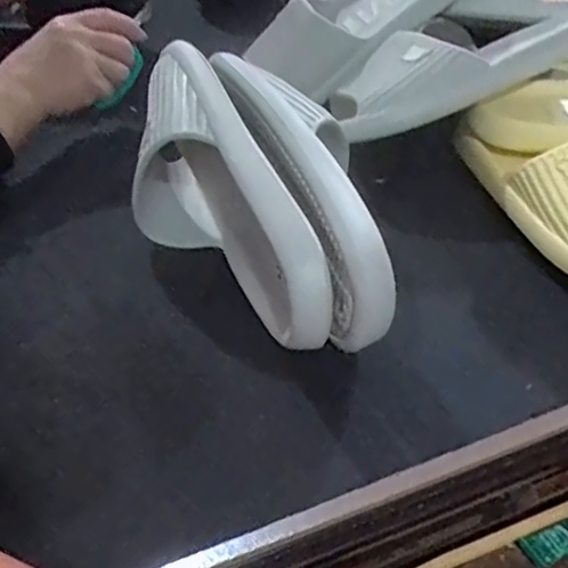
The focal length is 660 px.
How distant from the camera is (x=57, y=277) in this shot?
47.5 centimetres

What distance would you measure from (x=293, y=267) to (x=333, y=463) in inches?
4.20

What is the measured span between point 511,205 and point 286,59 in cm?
25.1

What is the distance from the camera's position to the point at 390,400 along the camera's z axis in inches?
15.16

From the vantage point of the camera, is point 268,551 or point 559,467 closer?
point 268,551

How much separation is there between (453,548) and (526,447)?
0.089 metres

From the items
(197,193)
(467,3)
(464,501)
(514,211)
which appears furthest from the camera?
(467,3)

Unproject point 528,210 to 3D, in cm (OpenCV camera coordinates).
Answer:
(16.8, -5.0, 45.5)

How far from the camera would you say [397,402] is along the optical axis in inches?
15.19

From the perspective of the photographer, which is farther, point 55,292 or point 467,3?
point 467,3

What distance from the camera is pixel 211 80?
0.438 m

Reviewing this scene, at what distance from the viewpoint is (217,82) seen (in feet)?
1.439

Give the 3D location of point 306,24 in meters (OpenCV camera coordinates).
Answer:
(0.020, -0.229, 0.585)

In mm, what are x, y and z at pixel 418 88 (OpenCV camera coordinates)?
(102, -149, 505)

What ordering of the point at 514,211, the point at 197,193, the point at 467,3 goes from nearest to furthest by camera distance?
1. the point at 514,211
2. the point at 197,193
3. the point at 467,3

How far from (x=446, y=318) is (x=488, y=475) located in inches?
4.05

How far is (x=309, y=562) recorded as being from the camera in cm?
34.4

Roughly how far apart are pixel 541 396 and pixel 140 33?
46.5cm

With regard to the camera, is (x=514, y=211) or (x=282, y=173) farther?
(x=514, y=211)

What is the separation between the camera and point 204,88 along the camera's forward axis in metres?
0.431

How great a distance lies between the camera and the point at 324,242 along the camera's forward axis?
0.364 meters

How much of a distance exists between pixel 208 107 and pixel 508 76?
24.3 centimetres

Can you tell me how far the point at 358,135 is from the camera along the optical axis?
0.496 m
